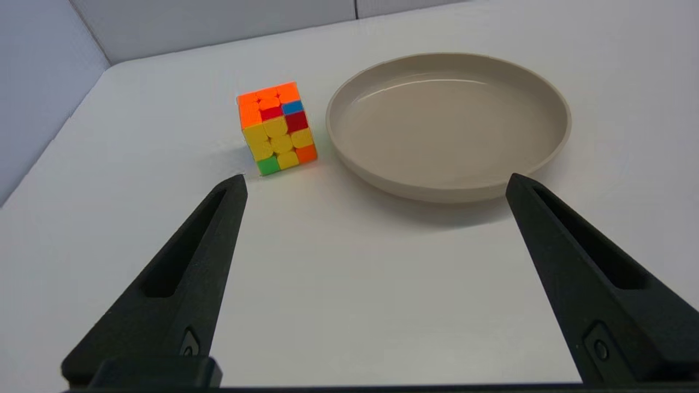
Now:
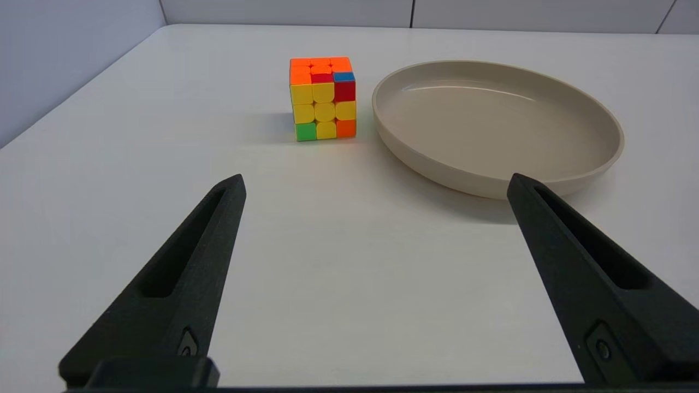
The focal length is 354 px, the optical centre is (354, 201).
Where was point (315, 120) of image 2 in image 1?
[275, 153]
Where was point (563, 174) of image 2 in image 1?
[520, 162]
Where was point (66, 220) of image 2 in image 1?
[54, 310]
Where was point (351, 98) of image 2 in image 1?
[304, 126]
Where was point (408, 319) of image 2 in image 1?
[391, 345]
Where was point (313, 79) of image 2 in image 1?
[263, 116]
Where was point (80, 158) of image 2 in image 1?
[53, 238]
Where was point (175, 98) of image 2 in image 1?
[134, 151]
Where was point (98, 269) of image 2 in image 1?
hidden
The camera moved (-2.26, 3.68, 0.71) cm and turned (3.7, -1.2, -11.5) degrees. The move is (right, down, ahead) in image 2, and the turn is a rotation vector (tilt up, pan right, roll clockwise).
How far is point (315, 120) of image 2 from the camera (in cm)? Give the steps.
Match in image 1: (275, 153)
Lens distortion: small
With the camera's turn undone = (275, 153) rotated by (-3.7, 1.2, 11.5) degrees = (292, 162)
Shift in y = 162 - 120 = 42 px
Pixels from centre = 162 - 201 = -39 px
Depth = (focal length * move down - pixels from centre * move ahead) / shift = (354 * 3.68 - (-39) * 0.71) / 42 = (1302.72 - (-27.69)) / 42 = 1330.41 / 42 = 31.7 cm
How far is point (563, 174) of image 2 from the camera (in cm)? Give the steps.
Match in image 1: (520, 162)
Lens distortion: small
With the camera's turn undone = (520, 162) rotated by (-3.7, 1.2, 11.5) degrees = (531, 219)
Shift in y = 219 - 174 = 45 px
Pixels from centre = 219 - 201 = 18 px
Depth = (focal length * move down - pixels from centre * move ahead) / shift = (354 * 3.68 - 18 * 0.71) / 45 = (1302.72 - 12.78) / 45 = 1289.94 / 45 = 28.7 cm
